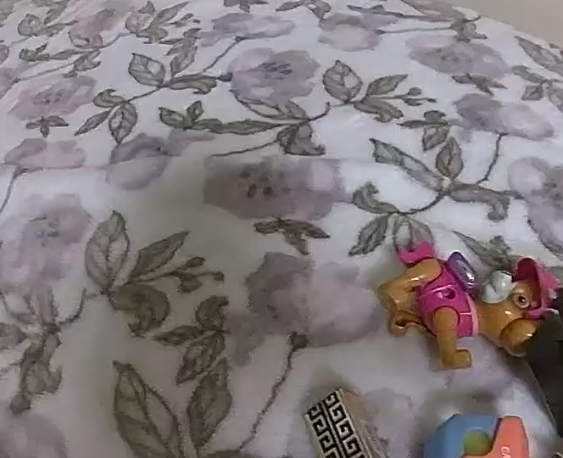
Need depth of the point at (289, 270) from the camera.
It's 24.4 centimetres away.
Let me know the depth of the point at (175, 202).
I'd say 26.9 centimetres.
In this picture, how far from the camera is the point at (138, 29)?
Estimated at 41.7 centimetres.
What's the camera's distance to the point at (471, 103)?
32.8 centimetres from the camera.
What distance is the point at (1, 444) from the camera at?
That's 19.8 centimetres.
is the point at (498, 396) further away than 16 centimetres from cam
yes
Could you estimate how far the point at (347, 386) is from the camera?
The point at (347, 386) sits about 20.6 centimetres away.
